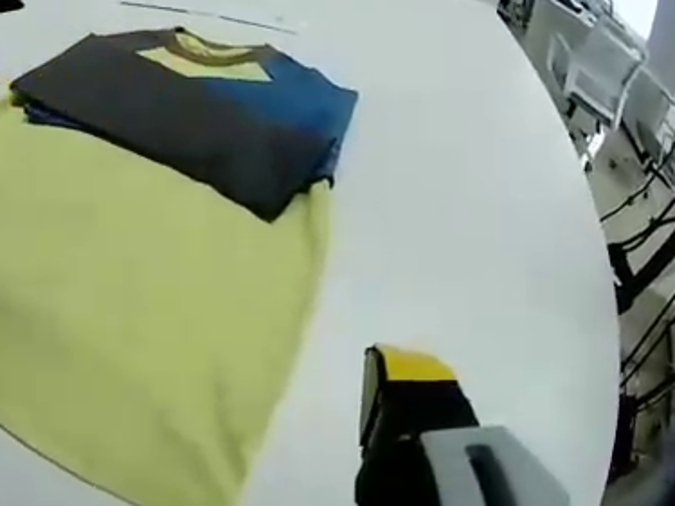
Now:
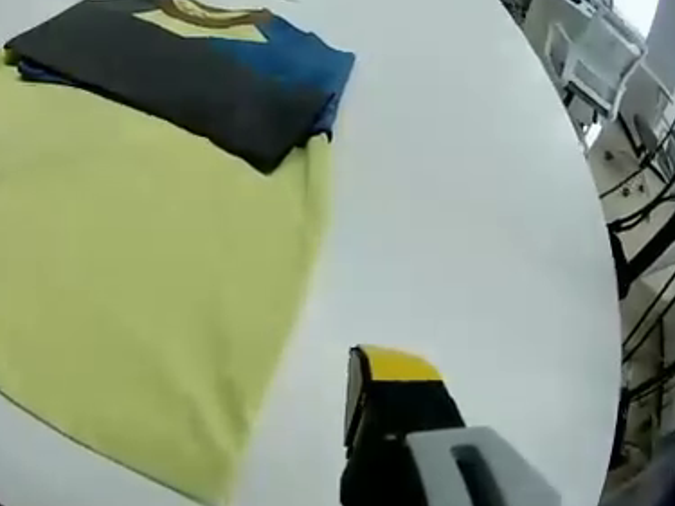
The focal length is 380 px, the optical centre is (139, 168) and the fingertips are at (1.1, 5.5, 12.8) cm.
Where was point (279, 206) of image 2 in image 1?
[281, 256]
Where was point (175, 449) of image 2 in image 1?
[177, 486]
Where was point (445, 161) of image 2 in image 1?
[446, 199]
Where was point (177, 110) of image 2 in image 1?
[180, 156]
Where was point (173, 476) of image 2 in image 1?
out of view
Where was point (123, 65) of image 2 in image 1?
[127, 108]
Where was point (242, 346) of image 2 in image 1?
[241, 392]
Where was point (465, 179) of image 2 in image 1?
[465, 216]
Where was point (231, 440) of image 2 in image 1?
[230, 478]
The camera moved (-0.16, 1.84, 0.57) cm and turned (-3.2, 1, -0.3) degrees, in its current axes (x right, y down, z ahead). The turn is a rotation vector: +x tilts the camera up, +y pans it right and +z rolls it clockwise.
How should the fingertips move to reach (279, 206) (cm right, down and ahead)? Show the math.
Match in image 1: (281, 256)
Lens distortion: too large to triangulate
Estimated depth ≈ 22.2 cm
Right of the camera ≈ 8.6 cm
Down from the camera ≈ 2.3 cm
Offset = (right, down, depth) − fingertips = (8.6, 2.3, 22.2) − (1.1, 5.5, 12.8) = (7.5, -3.2, 9.4) cm
Would the fingertips close on that exact spot? no
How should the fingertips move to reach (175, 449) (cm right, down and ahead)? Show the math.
Match in image 1: (177, 486)
Lens distortion: too large to triangulate
Estimated depth ≈ 14.2 cm
Right of the camera ≈ 1.7 cm
Down from the camera ≈ 13.1 cm
Offset = (right, down, depth) − fingertips = (1.7, 13.1, 14.2) − (1.1, 5.5, 12.8) = (0.6, 7.6, 1.4) cm
Would the fingertips close on that exact spot? no
